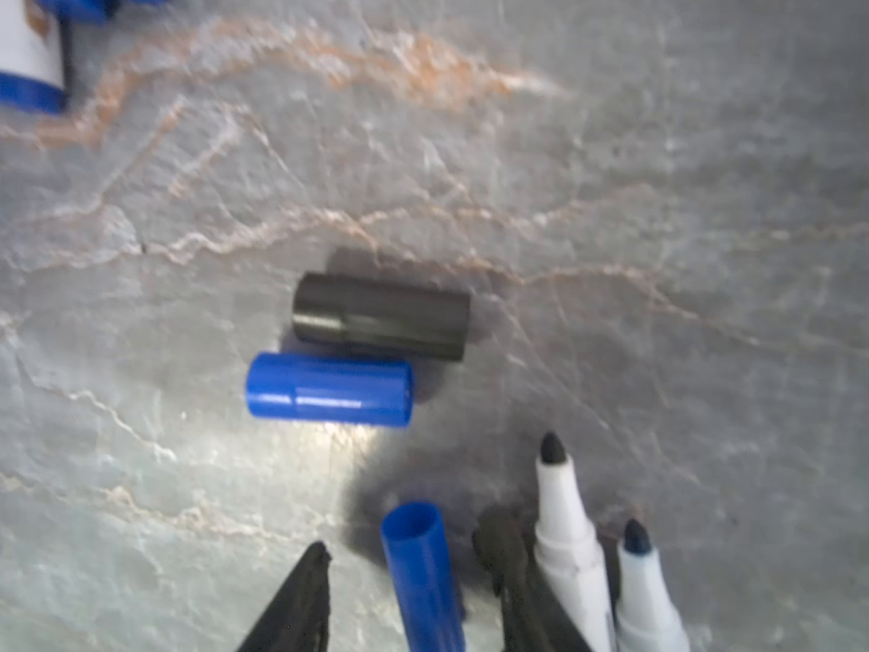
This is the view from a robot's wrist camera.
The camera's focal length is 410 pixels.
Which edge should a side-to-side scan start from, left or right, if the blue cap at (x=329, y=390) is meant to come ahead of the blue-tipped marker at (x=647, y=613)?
Left
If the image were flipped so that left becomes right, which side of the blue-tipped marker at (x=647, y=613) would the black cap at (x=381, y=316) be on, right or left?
Right
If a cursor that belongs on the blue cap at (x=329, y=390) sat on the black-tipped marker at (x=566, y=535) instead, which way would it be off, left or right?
Right
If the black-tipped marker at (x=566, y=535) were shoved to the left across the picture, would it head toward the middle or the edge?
The middle
